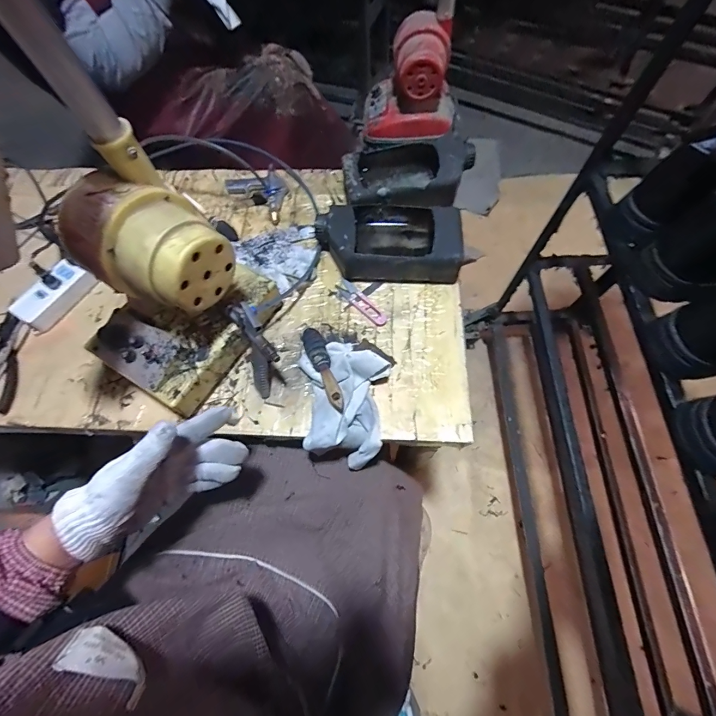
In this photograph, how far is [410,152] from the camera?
2.014 ft

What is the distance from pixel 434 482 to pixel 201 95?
108.5cm

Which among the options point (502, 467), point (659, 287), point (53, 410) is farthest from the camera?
point (502, 467)

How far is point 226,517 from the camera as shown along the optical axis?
0.451 meters

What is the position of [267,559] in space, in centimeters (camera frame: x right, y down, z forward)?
(-11.5, 25.6, 45.3)

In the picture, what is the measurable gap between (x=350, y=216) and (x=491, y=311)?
1.691 feet

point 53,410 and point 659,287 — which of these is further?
point 53,410

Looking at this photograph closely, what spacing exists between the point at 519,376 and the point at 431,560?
1.794 feet

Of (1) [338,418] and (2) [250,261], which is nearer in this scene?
(1) [338,418]

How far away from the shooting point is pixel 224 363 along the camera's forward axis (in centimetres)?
48.7

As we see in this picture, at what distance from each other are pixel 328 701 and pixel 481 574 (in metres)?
0.595

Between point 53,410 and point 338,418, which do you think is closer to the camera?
point 338,418

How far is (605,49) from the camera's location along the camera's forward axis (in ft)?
4.727

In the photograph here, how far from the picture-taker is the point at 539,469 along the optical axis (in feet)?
3.018

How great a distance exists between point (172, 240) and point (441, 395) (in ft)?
1.191

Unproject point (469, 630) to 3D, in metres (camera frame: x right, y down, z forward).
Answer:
(0.246, 0.599, 0.786)

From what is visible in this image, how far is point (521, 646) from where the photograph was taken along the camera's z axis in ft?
2.498

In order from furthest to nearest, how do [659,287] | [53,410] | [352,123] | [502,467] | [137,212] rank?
1. [352,123]
2. [502,467]
3. [53,410]
4. [659,287]
5. [137,212]

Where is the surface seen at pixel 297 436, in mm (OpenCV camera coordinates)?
(-80, 104, 474)

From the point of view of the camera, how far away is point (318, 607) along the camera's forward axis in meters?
0.409

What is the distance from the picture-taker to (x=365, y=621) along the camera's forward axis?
0.401 metres

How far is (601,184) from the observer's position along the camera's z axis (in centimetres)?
53.0

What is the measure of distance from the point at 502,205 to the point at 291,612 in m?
1.293
